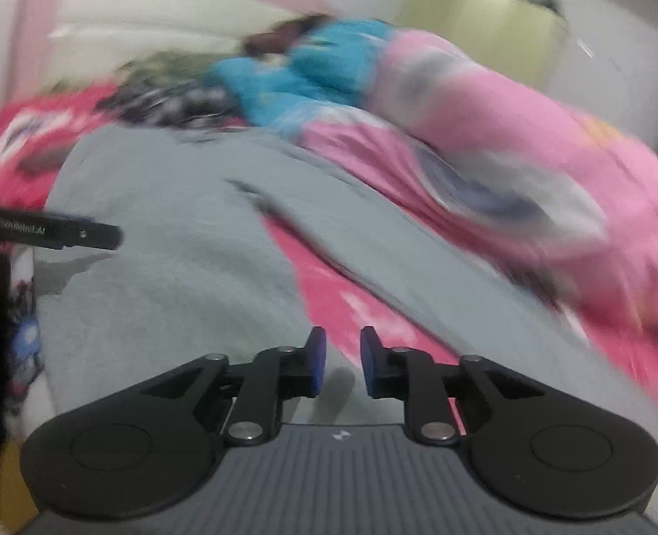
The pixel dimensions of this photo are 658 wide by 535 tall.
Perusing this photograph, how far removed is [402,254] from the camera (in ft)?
1.220

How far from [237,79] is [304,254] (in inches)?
25.89

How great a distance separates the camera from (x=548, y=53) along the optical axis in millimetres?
1389

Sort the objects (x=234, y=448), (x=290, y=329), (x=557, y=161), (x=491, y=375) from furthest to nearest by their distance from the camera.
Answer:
(x=557, y=161)
(x=290, y=329)
(x=491, y=375)
(x=234, y=448)

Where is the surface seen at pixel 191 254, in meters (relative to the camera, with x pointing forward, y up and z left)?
(0.256, 0.010, 0.114)

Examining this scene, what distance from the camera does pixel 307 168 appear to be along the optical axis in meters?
0.527

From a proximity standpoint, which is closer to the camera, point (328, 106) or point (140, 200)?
point (140, 200)

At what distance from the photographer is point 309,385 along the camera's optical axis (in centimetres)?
8.9

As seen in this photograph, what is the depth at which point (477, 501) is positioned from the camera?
3.7cm

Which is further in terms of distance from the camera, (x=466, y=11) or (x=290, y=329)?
(x=466, y=11)

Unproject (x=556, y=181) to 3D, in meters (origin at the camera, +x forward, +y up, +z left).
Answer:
(0.364, 0.118, -0.314)

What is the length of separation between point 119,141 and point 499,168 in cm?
54.8

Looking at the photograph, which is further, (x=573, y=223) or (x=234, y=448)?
(x=573, y=223)

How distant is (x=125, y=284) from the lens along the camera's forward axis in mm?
203

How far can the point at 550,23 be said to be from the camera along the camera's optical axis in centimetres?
127.1

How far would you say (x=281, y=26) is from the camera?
3.487 feet

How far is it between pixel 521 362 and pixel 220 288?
0.273 metres

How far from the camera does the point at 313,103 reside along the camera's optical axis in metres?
0.670

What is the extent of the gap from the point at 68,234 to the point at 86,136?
295 millimetres

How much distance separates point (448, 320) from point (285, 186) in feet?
0.858

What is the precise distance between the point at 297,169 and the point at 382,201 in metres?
0.142

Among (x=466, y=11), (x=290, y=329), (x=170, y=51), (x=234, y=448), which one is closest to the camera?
(x=234, y=448)

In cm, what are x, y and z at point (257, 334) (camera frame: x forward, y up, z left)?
(20.6, -4.3, 4.6)
